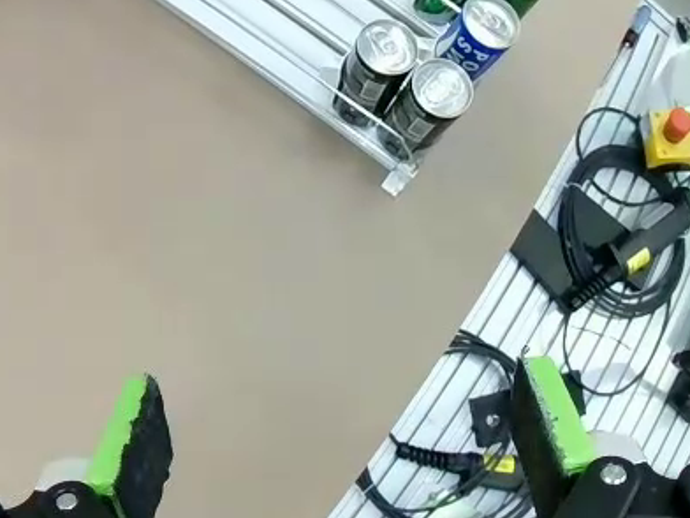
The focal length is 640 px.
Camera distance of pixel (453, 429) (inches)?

28.9in

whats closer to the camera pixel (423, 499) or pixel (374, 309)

Pixel (374, 309)

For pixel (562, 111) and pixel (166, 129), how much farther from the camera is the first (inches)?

3.8in

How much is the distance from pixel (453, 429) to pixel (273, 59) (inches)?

18.2in

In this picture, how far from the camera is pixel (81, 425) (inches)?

20.0in

